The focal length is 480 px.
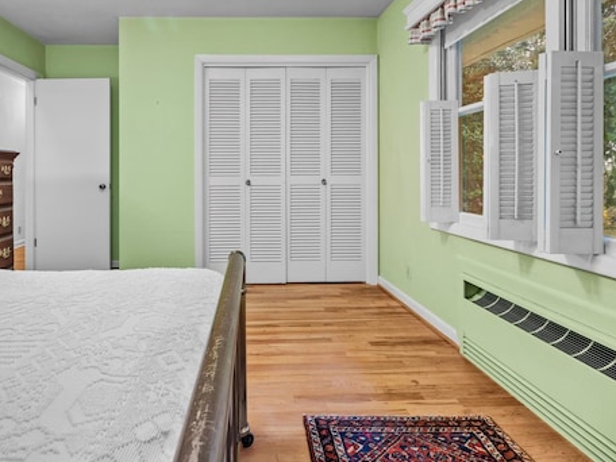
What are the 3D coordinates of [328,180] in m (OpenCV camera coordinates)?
(0.19, -0.49, 4.68)

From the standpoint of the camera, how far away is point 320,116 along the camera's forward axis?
4.65 m

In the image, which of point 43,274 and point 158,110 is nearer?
point 43,274

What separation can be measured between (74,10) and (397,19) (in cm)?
282

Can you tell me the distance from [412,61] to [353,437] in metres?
2.84

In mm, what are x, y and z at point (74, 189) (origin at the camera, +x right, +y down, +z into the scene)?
(-2566, -453, 5010)

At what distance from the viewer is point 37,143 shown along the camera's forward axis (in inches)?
194

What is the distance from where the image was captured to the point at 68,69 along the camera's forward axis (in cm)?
515

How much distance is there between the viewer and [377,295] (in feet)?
14.2

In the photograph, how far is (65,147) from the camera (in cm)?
497

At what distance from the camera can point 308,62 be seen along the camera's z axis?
455 cm

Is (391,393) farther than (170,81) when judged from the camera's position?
No

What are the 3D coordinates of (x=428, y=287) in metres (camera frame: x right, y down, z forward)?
(0.84, 0.39, 3.49)

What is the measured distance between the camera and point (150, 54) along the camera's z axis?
14.3ft

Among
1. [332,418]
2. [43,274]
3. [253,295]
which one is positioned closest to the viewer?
[43,274]

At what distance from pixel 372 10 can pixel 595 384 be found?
3655 mm

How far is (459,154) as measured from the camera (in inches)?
123

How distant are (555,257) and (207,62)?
11.6 feet

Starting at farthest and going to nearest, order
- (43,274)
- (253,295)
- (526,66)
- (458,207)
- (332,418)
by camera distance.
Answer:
(253,295), (458,207), (526,66), (332,418), (43,274)

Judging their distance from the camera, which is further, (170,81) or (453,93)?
(170,81)

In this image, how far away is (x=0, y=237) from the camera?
117 inches

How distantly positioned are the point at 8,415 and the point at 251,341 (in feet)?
8.33

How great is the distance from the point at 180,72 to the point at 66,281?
3.63 metres
